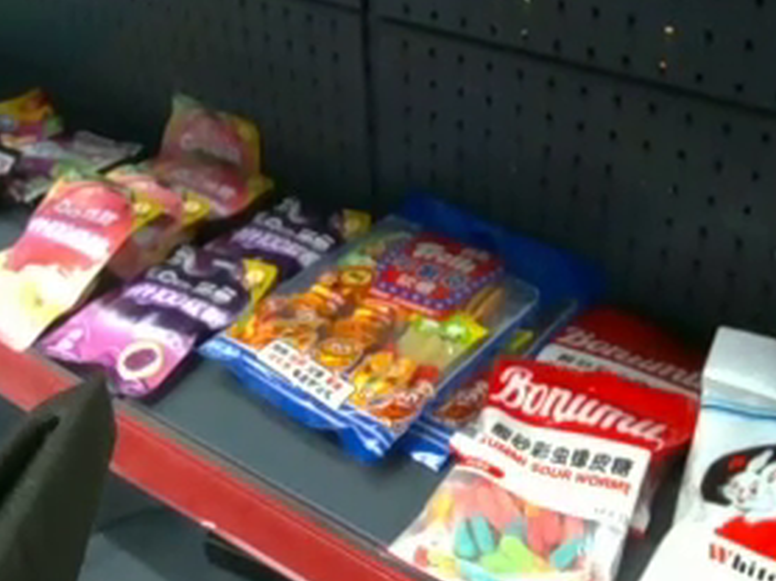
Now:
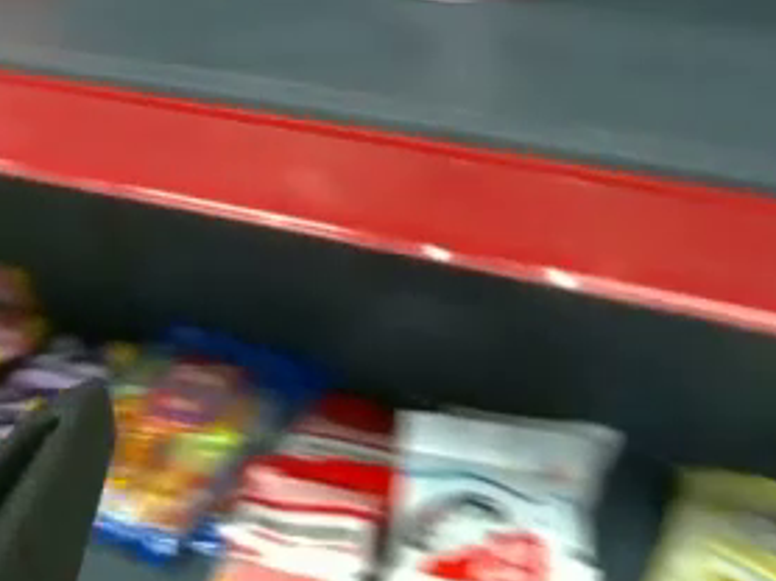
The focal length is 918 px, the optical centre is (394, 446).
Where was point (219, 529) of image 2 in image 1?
[447, 437]
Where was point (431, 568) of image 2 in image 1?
[736, 533]
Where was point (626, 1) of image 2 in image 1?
out of view
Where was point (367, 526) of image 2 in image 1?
[643, 462]
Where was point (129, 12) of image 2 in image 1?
out of view
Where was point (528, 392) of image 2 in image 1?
out of view
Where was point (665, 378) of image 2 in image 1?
out of view
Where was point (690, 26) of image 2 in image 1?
out of view
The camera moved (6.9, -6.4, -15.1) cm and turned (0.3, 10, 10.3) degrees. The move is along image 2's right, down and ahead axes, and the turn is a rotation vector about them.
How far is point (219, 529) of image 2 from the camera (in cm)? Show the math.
Match in image 1: (447, 437)
Lens distortion: small
Without the rotation = (447, 437) rotated by (-0.3, -10, -10.3) degrees = (285, 447)
Shift in y = 447 - 529 = -82 px
Pixels from centre = 447 - 446 = 1 px
Depth = (focal length · move down - pixels from centre · move ahead) / shift = (918 · (-6.4) - 1 · (-15.1)) / (-82) = (-5875.2 - (-15.1)) / (-82) = -5860.1 / (-82) = 71.5 cm
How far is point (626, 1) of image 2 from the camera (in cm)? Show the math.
Match in image 1: out of view, so can't triangulate
Depth ≈ 40.9 cm
